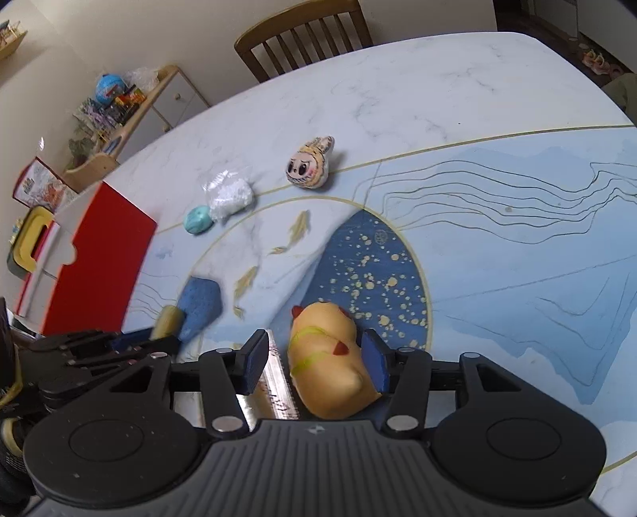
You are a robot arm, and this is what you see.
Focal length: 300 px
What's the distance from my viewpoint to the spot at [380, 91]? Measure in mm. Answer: It's about 321 millimeters away.
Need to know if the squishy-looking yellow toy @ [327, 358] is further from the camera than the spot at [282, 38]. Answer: no
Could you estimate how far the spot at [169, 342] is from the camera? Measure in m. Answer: The depth is 0.246 meters.
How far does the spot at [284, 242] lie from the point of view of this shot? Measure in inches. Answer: 10.5 inches from the camera.
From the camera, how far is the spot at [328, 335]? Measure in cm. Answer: The camera is 13.7 centimeters from the spot at [328, 335].
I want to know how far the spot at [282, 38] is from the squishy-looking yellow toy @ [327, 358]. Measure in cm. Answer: 108.7 centimeters
